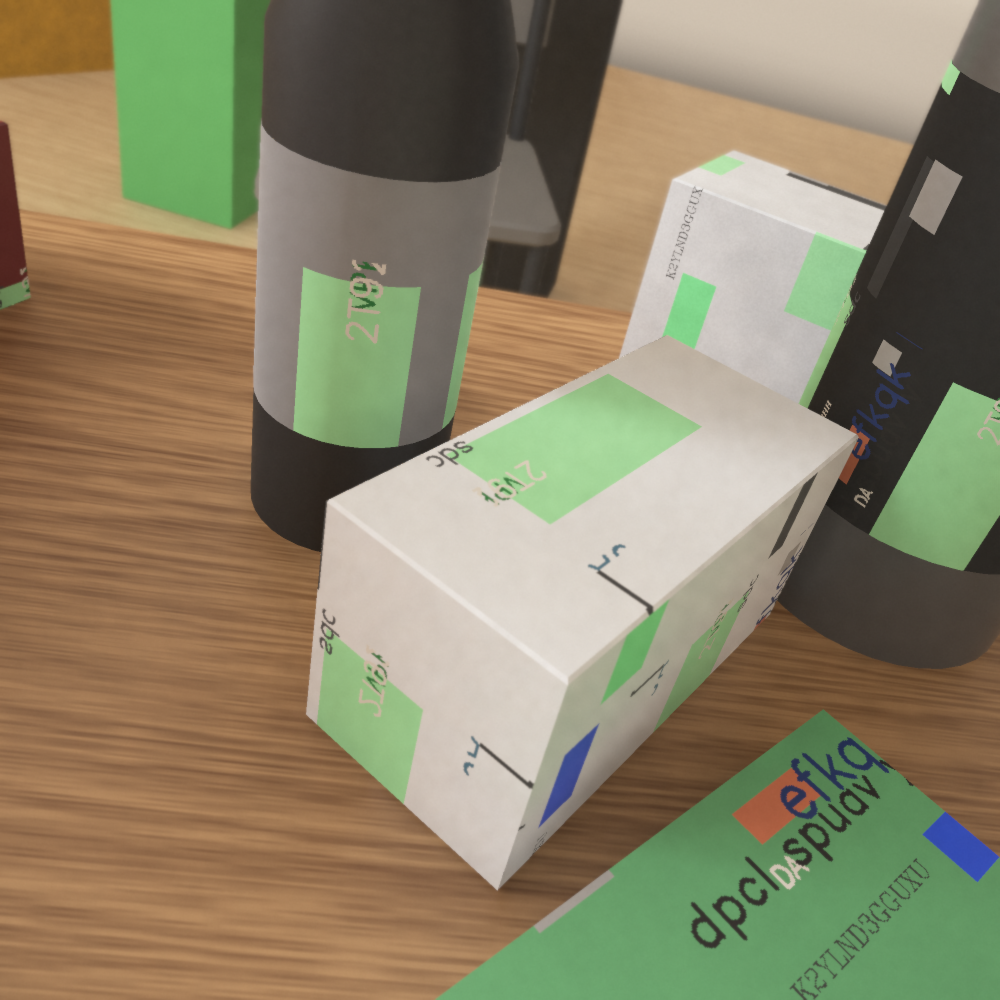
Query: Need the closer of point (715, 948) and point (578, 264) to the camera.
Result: Point (715, 948) is closest.
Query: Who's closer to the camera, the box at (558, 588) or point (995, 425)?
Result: Closer: the box at (558, 588)
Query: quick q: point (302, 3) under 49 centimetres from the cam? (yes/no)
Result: Yes.
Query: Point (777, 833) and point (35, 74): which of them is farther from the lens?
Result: I think point (35, 74).
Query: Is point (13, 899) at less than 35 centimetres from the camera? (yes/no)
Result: Yes.
